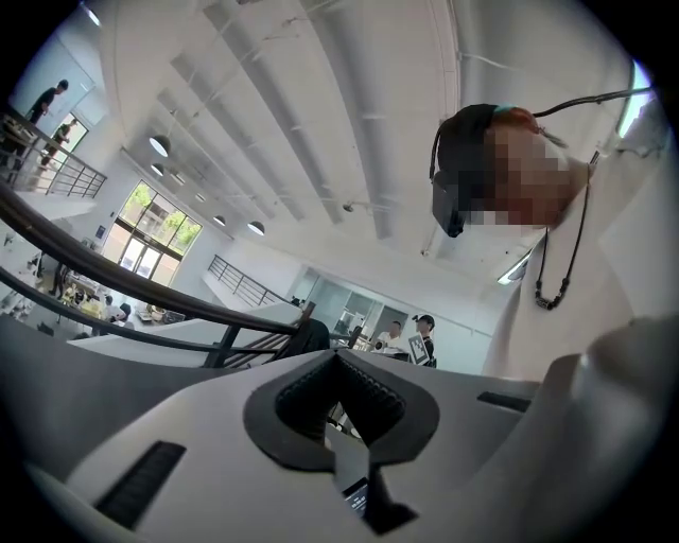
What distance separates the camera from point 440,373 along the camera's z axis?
0.220 ft

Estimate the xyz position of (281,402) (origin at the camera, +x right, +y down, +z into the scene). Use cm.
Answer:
(-2.5, 5.7, 5.6)

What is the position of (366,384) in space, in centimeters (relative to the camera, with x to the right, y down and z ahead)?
(1.4, 6.1, 7.4)

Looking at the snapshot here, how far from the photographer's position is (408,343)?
30.1cm

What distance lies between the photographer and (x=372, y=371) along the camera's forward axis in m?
0.076

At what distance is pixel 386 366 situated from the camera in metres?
0.081

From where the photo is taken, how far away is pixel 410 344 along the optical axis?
0.299m

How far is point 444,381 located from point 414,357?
28.0 centimetres

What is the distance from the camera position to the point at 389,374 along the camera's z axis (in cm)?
7.1

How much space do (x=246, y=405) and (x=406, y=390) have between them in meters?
0.066

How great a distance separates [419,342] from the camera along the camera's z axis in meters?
0.320

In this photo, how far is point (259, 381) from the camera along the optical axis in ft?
0.206

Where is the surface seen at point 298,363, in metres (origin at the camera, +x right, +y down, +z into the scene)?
(-0.024, 0.054, 0.085)

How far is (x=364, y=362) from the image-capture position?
0.087 meters
